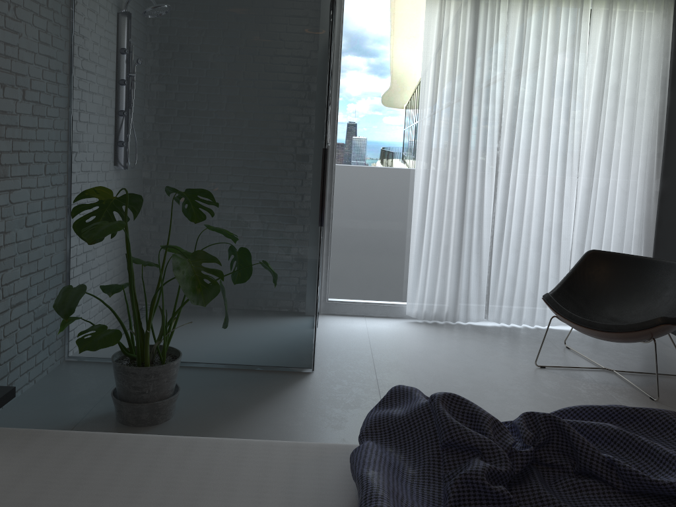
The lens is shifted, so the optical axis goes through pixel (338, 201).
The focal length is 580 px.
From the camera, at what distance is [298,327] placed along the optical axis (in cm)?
329

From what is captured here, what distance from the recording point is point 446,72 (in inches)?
171

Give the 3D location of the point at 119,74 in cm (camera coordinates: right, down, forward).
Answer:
(-119, -69, 317)

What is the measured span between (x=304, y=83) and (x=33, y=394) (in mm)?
2075

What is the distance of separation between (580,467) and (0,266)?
7.98ft

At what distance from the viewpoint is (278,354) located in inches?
130

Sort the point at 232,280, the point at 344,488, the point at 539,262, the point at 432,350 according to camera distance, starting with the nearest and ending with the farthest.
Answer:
the point at 344,488 < the point at 232,280 < the point at 432,350 < the point at 539,262

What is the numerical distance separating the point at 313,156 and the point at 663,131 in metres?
2.80

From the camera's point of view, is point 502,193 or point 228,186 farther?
point 502,193

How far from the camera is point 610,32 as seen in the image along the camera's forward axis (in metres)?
4.23

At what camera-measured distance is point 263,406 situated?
284cm

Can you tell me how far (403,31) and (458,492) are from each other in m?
3.72

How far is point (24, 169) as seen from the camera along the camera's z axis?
108 inches

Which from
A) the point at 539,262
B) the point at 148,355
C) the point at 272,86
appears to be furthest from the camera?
the point at 539,262

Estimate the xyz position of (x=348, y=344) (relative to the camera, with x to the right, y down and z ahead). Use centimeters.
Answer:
(7, 94, 383)

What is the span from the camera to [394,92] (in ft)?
14.5

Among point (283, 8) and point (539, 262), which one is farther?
point (539, 262)

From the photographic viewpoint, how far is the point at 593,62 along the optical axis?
430 cm

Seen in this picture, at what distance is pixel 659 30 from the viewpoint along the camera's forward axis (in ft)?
13.9

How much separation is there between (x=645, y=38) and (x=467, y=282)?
224 centimetres

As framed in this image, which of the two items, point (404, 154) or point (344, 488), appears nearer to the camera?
point (344, 488)

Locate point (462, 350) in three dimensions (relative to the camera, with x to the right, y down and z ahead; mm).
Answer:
(819, 979, 3836)

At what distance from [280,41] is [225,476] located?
2.32 m
